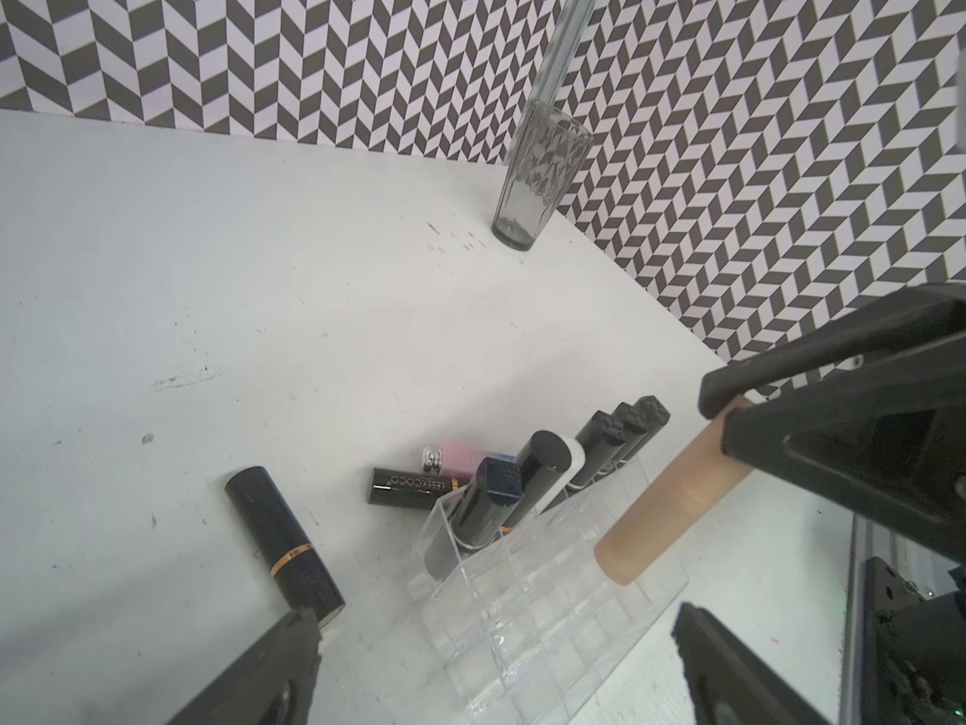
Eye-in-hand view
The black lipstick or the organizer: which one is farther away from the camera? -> The organizer
